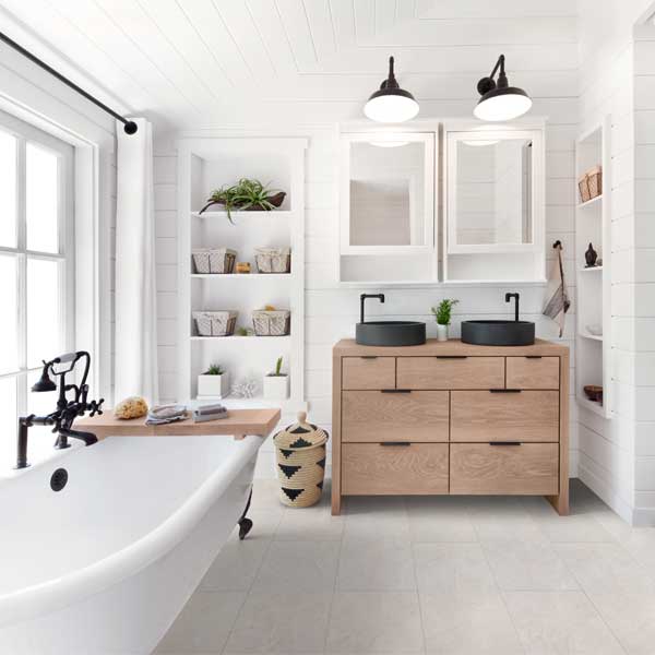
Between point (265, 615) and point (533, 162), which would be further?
point (533, 162)

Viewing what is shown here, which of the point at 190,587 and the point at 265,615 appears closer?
the point at 190,587

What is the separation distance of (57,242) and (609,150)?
2903mm

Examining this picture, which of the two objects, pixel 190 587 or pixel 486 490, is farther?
pixel 486 490

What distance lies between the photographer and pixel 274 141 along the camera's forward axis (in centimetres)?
316

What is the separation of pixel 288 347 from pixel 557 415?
1.61 meters

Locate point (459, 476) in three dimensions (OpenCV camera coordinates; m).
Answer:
(0.69, 0.78, 2.68)

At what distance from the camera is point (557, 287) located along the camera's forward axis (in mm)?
3012

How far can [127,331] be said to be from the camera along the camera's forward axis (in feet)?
9.33

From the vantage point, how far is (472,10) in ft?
10.1

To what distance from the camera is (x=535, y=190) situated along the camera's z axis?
287 centimetres

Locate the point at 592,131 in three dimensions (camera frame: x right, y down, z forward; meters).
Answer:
(1.46, -1.08, 2.83)

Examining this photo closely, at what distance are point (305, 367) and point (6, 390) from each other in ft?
5.25

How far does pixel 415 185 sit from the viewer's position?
293cm

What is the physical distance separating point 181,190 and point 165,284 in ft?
1.93

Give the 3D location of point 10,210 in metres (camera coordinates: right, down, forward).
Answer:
(-1.39, -0.51, 2.24)

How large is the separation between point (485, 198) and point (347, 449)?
1.59 meters

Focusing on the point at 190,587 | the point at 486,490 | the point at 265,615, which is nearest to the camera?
the point at 190,587

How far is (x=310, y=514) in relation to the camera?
8.93 feet

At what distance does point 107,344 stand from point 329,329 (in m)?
1.29

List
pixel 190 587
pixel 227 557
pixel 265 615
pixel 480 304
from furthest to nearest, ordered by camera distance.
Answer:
1. pixel 480 304
2. pixel 227 557
3. pixel 265 615
4. pixel 190 587

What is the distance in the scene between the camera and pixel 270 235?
3.30m

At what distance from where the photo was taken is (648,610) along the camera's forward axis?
184cm
